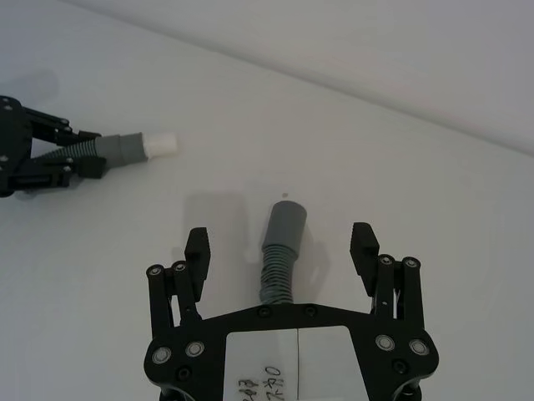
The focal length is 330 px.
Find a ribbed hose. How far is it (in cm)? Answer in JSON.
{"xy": [279, 258], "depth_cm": 20.9}
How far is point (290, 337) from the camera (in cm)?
10.7
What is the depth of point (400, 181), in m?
0.290
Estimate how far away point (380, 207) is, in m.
0.274
